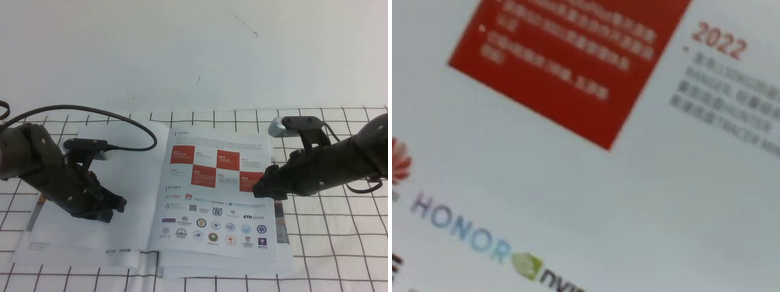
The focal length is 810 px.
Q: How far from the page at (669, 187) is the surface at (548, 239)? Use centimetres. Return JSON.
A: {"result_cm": 3.3}
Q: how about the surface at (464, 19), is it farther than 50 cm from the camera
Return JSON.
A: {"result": false}
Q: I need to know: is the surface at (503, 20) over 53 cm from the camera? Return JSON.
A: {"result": false}
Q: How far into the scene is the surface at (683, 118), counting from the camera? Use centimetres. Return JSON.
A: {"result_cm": 19.0}
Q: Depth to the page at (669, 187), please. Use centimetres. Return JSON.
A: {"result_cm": 18.8}
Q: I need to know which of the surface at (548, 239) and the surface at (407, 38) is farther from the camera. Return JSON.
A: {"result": "surface at (407, 38)"}
